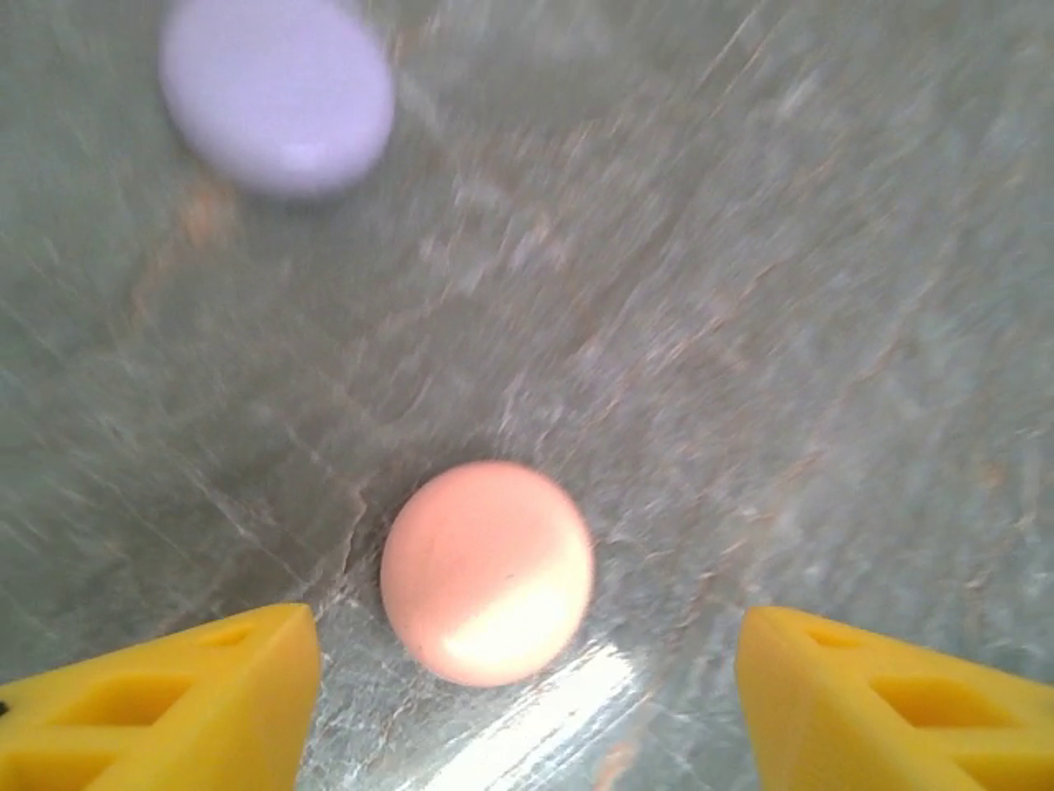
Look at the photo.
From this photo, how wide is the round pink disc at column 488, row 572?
About 4.9 cm.
